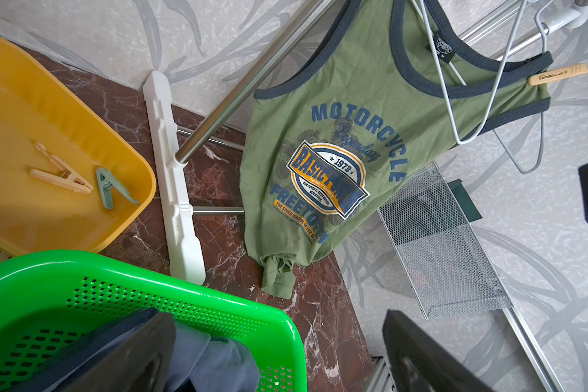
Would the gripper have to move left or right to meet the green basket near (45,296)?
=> Left, no doubt.
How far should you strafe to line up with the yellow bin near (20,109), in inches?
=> My estimate is 12.9 inches to the left.
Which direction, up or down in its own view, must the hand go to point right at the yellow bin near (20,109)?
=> Up.
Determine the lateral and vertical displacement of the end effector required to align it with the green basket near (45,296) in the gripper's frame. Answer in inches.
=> To line the gripper up with the green basket near (45,296) in its own frame, it should move 8.5 inches to the left and 3.2 inches down.
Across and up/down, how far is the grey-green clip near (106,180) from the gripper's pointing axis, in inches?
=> Move 9.5 inches to the left and 1.3 inches down.
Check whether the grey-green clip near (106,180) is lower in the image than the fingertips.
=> No.
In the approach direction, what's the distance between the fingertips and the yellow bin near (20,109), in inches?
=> It's 9.3 inches.
